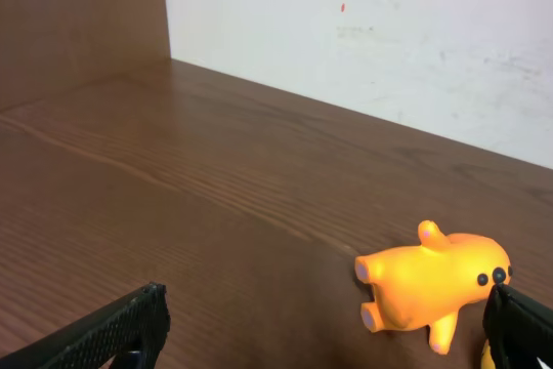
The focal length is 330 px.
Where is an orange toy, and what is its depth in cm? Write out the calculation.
Pixel: (432, 277)
Opposite edges: (355, 260), (479, 300)
Apparent size = sqrt((479 - 355)^2 + (300 - 260)^2) = 130 px
True size ≈ 10.6 cm
Distance from the camera = focal length * true size / apparent size = 330 * 10.6 / 130 = 26.9 cm
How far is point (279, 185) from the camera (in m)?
0.410
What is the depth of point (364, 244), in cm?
35.0
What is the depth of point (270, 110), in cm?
57.7
